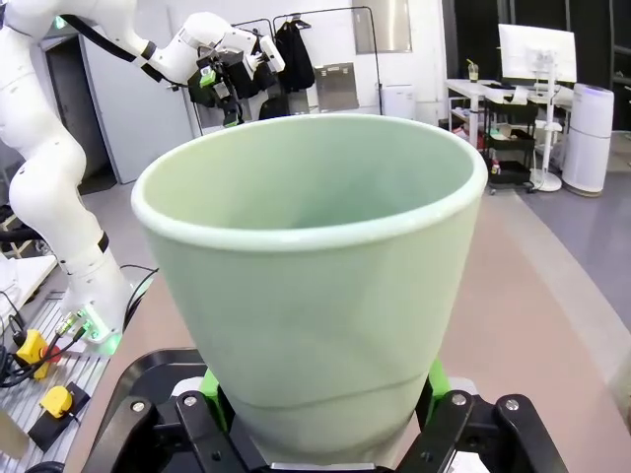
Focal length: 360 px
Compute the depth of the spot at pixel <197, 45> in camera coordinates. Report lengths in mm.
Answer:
637 mm
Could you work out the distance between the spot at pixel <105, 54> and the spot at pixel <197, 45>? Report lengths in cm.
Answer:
356.9 cm
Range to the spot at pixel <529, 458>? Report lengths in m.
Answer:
0.071 m
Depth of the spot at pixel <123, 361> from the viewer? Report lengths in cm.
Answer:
40.4 cm
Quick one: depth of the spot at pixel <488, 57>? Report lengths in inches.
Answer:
131.4 in
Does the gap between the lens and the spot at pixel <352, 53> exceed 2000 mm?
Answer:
yes
